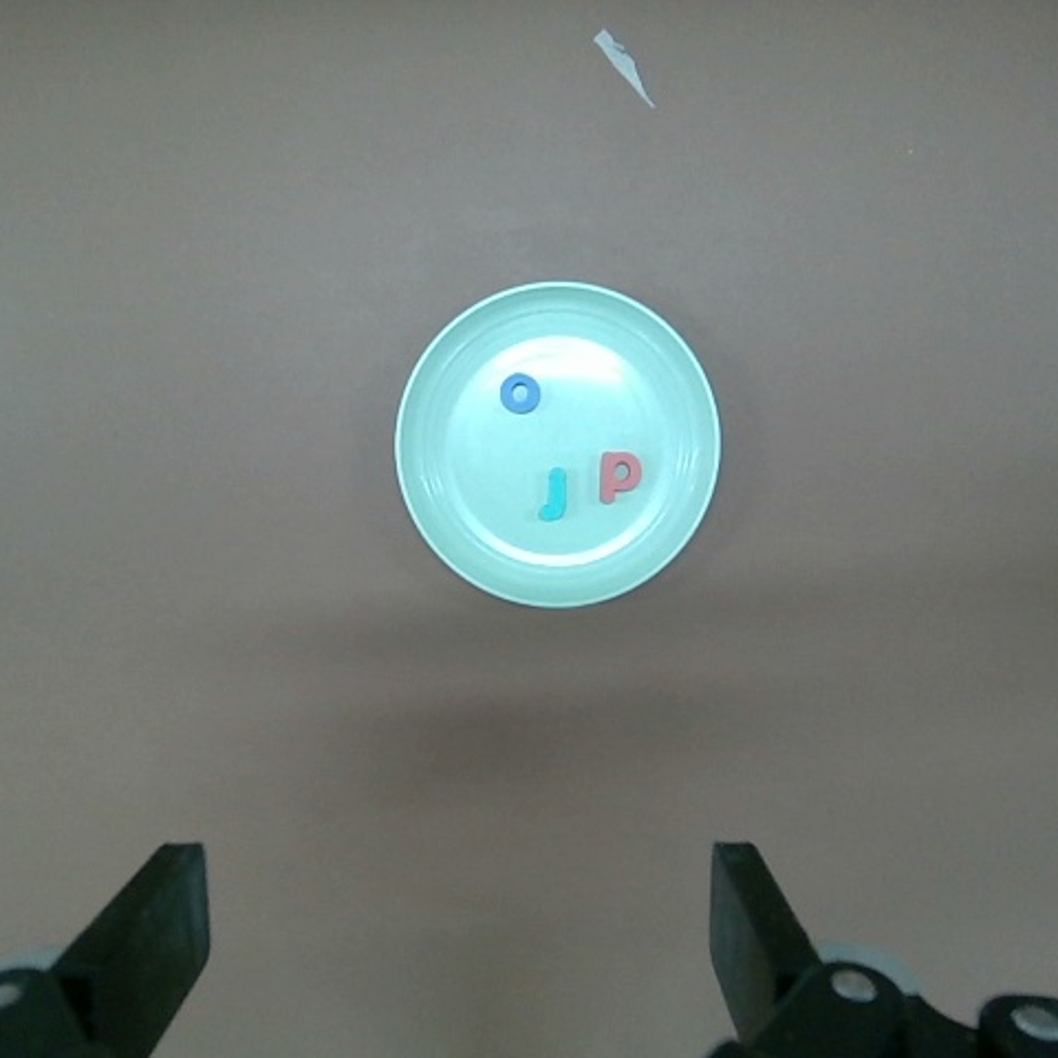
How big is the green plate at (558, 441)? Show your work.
Actual size ≈ 19.7 cm
Edges: (557, 283), (557, 607)
Apparent size = 607 - 283 = 324 px
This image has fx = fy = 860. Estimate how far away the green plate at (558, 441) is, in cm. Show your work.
Depth = focal length · actual size / apparent size = 860 · 19.7 / 324 = 52.3 cm
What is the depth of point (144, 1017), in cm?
12.5
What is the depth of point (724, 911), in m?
0.143
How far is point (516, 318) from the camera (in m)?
0.525
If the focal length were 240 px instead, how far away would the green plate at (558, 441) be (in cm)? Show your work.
Depth = focal length · actual size / apparent size = 240 · 19.7 / 324 = 14.6 cm
